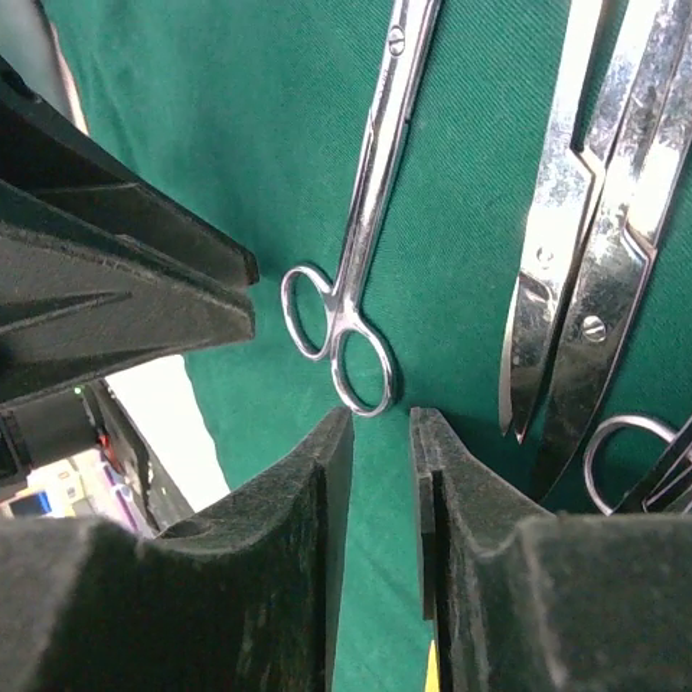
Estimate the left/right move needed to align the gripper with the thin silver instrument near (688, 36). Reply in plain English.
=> Approximately 0.046m right.
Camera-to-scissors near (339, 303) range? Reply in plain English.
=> 0.159m, roughly.
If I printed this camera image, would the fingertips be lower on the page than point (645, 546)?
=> No.
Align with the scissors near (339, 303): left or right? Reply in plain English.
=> Should be left.
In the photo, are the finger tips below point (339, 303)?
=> Yes.
